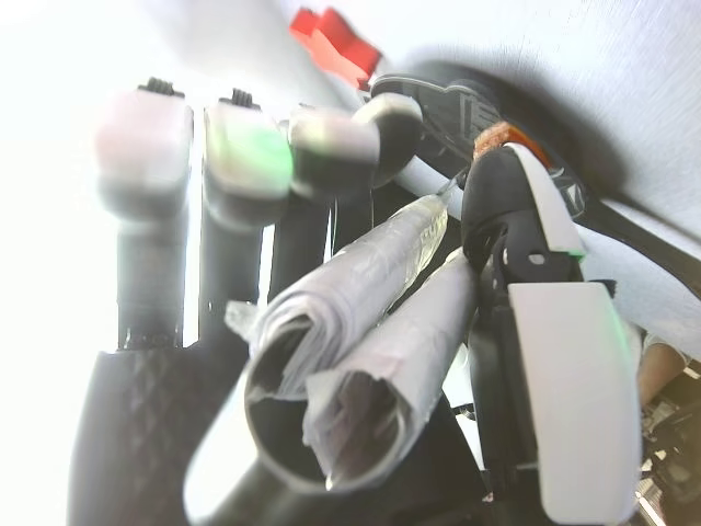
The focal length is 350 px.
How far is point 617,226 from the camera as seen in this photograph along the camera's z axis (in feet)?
0.639
